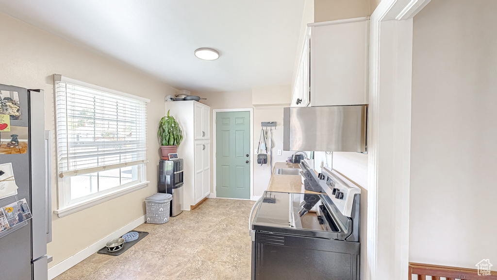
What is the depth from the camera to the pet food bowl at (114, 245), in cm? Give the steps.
Opposite edges: (106, 247), (125, 239)
Real span across the line of sight ≈ 25.5 cm
Apparent span = √((125 − 106)² + (247 − 239)²) = 21 px
Focal length ≈ 180 px
Depth = focal length × real span ÷ apparent span = 180 × 25.5 ÷ 21 = 218.6 cm
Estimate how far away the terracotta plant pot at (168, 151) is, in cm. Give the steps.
Opposite edges: (160, 148), (177, 148)
Real span across the line of sight ≈ 31.4 cm
Apparent span = 177 − 160 = 17 px
Depth = focal length × real span ÷ apparent span = 180 × 31.4 ÷ 17 = 332.5 cm
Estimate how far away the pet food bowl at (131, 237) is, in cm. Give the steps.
Opposite edges: (122, 237), (138, 232)
Real span across the line of sight ≈ 23.3 cm
Apparent span = √((138 − 122)² + (237 − 232)²) = 17 px
Depth = focal length × real span ÷ apparent span = 180 × 23.3 ÷ 17 = 246.7 cm
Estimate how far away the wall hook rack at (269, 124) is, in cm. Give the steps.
Opposite edges: (261, 124), (276, 124)
Real span across the line of sight ≈ 34.5 cm
Apparent span = 276 − 261 = 15 px
Depth = focal length × real span ÷ apparent span = 180 × 34.5 ÷ 15 = 414.0 cm
